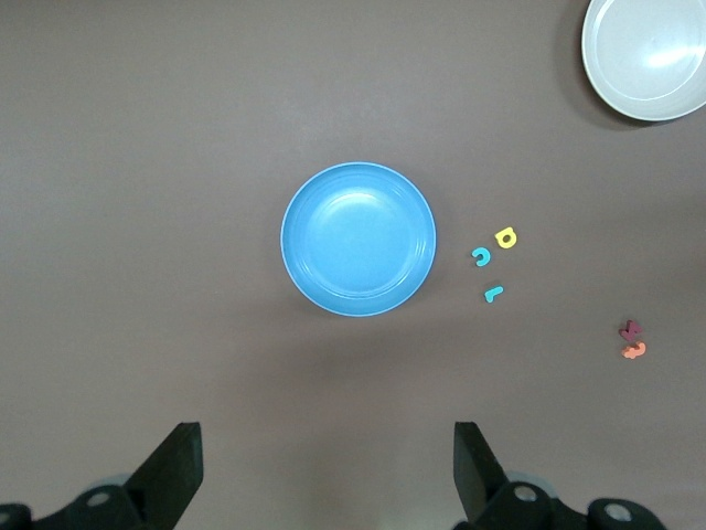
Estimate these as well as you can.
The spot at pixel [267, 301] sits 585 millimeters from the camera.
In the depth comparison of the spot at pixel [376, 511] and the spot at pixel [172, 39], the closer one is the spot at pixel [172, 39].
The spot at pixel [260, 501] is at a depth of 640 millimeters.
From the viewpoint of this photo, the spot at pixel [21, 140] is 544 millimeters away.
The spot at pixel [64, 430] has a depth from the camera of 617 millimeters.
The estimated depth of the spot at pixel [485, 248] from the camera is 571 millimeters.
